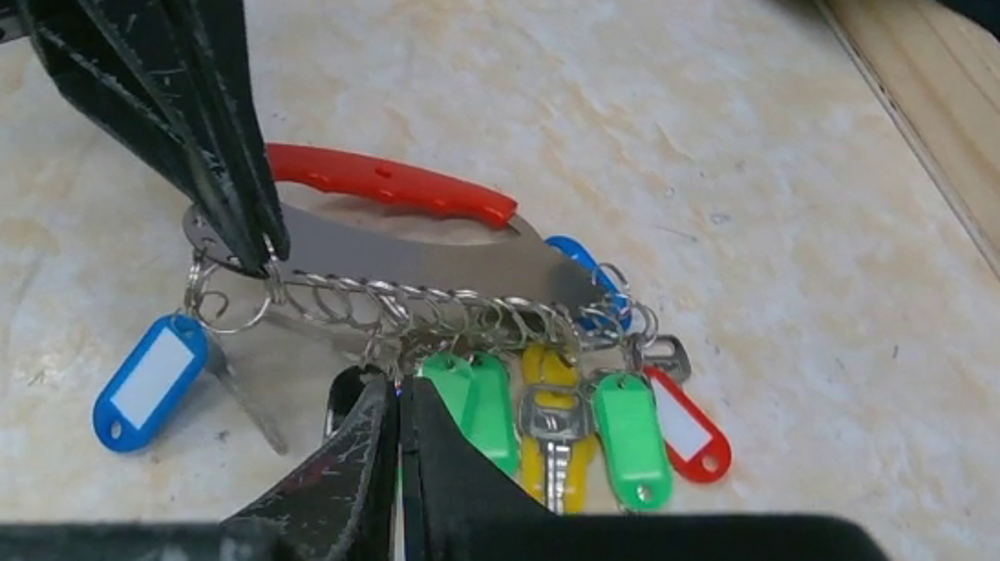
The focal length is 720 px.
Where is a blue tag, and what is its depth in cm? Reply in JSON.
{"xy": [158, 373], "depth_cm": 21.7}
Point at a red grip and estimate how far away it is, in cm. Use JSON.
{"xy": [337, 172], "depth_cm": 27.5}
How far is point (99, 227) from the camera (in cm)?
25.9
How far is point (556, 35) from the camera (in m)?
0.36
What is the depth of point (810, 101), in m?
0.37
